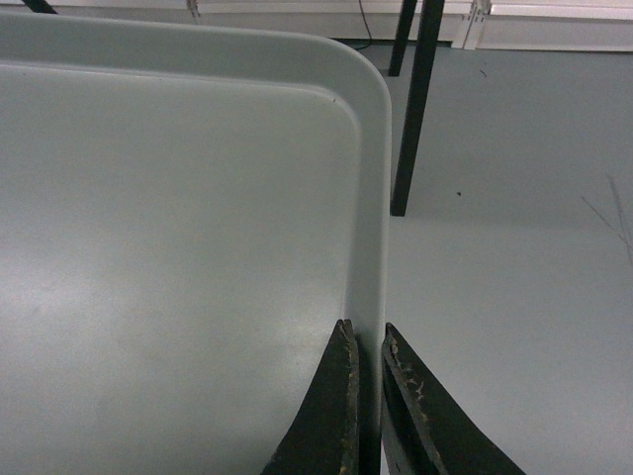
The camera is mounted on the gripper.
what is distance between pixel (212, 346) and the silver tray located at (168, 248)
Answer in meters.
0.032m or so.

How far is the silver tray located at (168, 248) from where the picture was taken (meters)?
The camera is 0.115m from the silver tray located at (168, 248).

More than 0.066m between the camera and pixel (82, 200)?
yes

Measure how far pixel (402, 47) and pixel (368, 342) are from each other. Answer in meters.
Estimated: 1.275m.

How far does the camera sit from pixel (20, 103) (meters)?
Estimated at 0.140m.

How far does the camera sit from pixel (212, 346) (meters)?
The camera is 0.103m from pixel (212, 346).

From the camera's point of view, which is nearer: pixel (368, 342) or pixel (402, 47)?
Pixel (368, 342) sits closer.

